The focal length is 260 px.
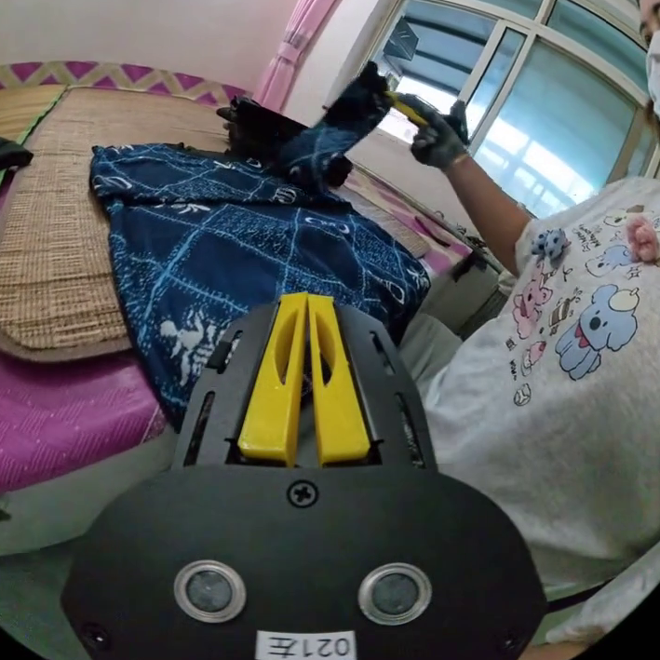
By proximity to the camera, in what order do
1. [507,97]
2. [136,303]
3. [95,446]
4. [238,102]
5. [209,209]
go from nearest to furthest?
[95,446]
[136,303]
[209,209]
[238,102]
[507,97]

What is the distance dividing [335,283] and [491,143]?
1.732 meters

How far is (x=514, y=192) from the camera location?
1.290 m

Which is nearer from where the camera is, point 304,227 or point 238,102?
point 304,227

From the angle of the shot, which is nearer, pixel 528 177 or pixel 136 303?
pixel 136 303

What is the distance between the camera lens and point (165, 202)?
32.1cm

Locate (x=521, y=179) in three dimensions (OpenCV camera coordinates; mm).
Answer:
(1248, -895, 1231)

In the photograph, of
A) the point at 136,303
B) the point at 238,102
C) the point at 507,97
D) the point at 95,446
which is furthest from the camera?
the point at 507,97

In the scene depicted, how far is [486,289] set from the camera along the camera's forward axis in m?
1.402

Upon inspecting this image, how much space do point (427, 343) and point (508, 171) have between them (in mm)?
1390

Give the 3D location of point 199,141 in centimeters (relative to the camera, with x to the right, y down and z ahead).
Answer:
(-41.7, -59.7, 63.2)

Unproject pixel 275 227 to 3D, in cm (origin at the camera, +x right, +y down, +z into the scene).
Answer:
(-8.7, -16.2, 39.1)

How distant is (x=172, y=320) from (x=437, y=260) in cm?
82.0

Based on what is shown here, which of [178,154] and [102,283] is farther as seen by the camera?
[178,154]

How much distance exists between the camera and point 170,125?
2.124 ft

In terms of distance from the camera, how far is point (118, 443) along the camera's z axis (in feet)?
0.491

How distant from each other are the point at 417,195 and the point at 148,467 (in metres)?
1.683

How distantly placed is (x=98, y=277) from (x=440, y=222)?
1491mm

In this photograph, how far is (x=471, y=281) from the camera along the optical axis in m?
1.431

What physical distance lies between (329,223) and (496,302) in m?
1.308

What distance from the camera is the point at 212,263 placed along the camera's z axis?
0.935ft

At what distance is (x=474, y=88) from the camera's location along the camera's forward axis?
1.091m

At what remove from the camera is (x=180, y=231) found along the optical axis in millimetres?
290
